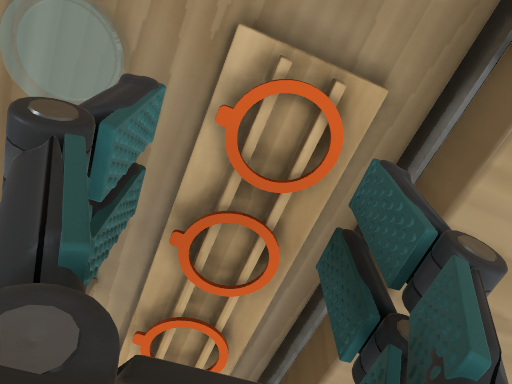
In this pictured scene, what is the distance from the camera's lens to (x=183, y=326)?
247mm

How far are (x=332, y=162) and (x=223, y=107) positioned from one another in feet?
0.199

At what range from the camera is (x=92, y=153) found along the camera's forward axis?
9.4 cm

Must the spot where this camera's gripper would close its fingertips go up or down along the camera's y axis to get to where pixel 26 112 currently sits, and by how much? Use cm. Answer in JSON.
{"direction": "up", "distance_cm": 1.9}

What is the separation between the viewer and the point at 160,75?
0.648 ft

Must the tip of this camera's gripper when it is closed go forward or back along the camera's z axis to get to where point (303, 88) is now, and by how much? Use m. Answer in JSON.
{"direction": "forward", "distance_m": 0.051}

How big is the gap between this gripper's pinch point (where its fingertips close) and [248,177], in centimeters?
7.2

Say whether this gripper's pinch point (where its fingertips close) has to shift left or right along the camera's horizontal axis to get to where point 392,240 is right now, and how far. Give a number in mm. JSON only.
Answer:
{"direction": "right", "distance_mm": 40}

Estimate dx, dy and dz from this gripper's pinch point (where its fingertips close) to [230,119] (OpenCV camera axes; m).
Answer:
(-0.010, -0.039, 0.058)

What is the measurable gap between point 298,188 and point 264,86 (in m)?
0.055

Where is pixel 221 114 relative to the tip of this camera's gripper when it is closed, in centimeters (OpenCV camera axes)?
(-1.4, -4.1, 5.7)

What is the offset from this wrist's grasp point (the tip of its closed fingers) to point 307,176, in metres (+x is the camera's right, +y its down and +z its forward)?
(0.029, -0.012, 0.071)

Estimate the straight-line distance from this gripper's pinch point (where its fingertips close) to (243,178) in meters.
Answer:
0.073

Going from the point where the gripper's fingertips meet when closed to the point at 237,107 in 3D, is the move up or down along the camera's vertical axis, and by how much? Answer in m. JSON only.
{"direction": "up", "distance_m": 0.044}

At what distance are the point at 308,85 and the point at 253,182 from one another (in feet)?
0.182

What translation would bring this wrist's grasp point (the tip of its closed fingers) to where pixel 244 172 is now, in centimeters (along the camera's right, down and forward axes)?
(-0.3, -1.4, 7.0)

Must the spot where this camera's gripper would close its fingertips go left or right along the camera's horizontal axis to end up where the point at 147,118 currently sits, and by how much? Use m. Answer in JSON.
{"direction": "left", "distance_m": 0.028}

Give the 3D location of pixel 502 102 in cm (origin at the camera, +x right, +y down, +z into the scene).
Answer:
(10.6, -3.9, 16.8)

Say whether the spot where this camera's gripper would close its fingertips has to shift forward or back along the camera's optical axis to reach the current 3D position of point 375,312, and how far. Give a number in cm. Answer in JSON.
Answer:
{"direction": "back", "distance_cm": 1.9}

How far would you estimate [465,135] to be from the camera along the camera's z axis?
184mm
